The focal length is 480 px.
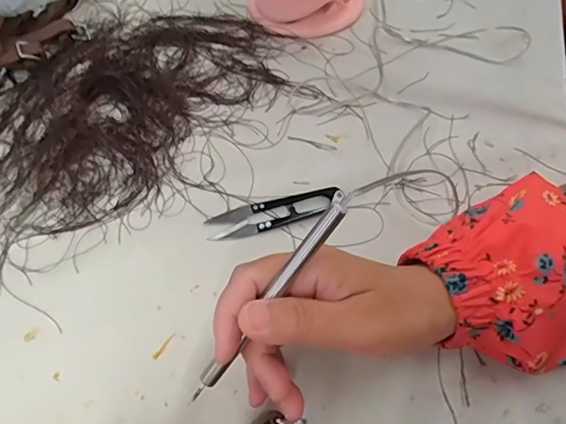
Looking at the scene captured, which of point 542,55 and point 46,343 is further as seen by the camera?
point 542,55

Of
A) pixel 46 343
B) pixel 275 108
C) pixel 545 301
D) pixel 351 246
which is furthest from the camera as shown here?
pixel 275 108

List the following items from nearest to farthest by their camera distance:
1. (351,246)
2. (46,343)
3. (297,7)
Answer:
(46,343)
(351,246)
(297,7)

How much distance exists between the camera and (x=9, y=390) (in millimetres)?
282

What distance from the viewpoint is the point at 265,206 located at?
355mm

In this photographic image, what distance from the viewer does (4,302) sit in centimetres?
30.7

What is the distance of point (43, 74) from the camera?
0.40m

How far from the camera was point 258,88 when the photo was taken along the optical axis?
1.354 ft

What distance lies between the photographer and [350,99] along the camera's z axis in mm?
416

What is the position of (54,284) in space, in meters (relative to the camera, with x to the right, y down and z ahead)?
(-0.154, 0.049, 0.316)

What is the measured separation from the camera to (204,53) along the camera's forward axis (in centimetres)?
41.9

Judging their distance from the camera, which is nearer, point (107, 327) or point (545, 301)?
point (545, 301)

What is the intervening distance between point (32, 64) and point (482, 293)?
386 millimetres

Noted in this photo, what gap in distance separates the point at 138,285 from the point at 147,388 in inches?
2.69

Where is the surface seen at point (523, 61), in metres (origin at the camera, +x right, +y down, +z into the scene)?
(0.217, -0.136, 0.440)

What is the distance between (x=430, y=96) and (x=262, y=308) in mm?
276

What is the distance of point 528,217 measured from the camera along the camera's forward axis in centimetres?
27.3

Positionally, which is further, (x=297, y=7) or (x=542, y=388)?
(x=297, y=7)

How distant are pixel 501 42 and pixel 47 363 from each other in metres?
0.46

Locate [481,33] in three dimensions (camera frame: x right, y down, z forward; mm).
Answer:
(188, -169, 459)

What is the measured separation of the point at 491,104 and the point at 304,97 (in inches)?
6.39

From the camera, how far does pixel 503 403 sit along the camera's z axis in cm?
29.9

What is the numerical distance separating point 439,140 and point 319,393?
230 millimetres
